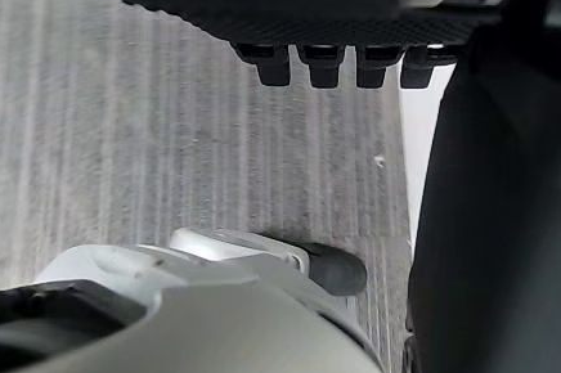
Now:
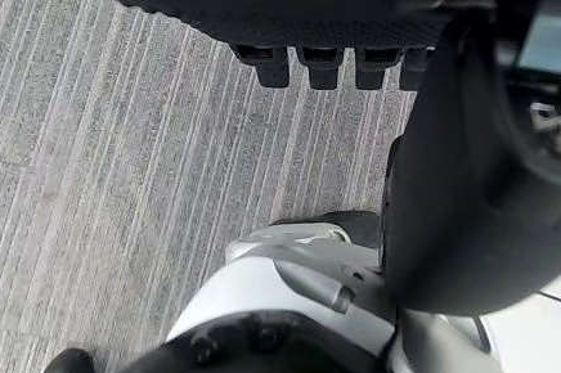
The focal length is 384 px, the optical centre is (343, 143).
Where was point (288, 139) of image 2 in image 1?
[240, 148]
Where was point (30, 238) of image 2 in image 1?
out of view
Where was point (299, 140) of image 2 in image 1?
[250, 147]
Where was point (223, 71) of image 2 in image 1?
[157, 96]
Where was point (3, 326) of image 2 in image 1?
out of view
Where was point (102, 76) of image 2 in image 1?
[32, 129]
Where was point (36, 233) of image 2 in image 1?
out of view
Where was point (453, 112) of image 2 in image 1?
on the gripper
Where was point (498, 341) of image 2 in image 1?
hidden
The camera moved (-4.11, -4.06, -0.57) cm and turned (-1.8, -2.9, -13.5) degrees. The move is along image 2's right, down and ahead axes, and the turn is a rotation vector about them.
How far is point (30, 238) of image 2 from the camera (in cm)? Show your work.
Same point in image 1: out of view, so can't triangulate
Depth by eye ≈ 56.0 cm
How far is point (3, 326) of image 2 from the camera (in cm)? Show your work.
Same point in image 1: out of view, so can't triangulate
Depth by eye ≈ 54.3 cm
